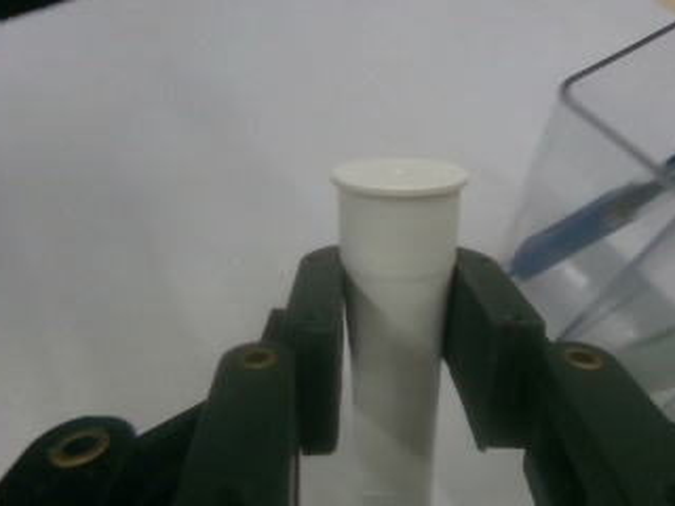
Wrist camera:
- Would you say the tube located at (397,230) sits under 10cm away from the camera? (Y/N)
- Y.
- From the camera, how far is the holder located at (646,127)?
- About 15.4cm.
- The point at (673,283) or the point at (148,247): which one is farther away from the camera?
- The point at (148,247).
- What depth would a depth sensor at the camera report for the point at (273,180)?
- About 23.8cm.
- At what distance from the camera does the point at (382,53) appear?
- About 28.2cm.
